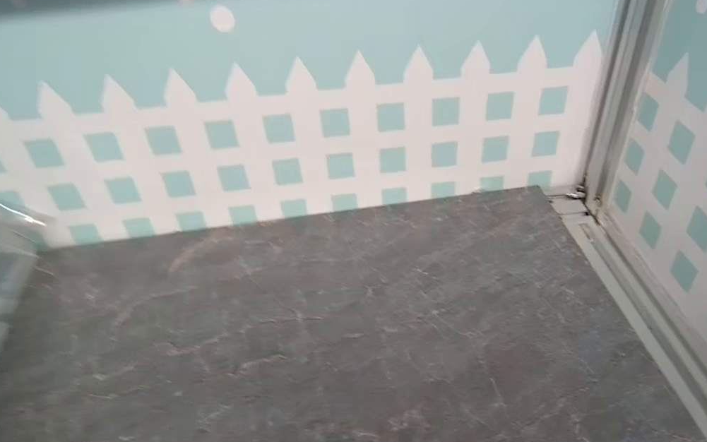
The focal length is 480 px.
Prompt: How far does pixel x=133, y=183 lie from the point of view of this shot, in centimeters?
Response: 54.6 centimeters.

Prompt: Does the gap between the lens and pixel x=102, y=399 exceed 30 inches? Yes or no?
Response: no

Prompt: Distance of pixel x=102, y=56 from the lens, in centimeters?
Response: It's 47.2 centimeters away.

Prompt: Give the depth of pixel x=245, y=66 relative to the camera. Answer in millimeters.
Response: About 486 millimeters.

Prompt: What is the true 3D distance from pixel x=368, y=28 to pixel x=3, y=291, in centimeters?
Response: That's roughly 40.5 centimeters.

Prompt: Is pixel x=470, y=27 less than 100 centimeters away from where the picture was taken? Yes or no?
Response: yes

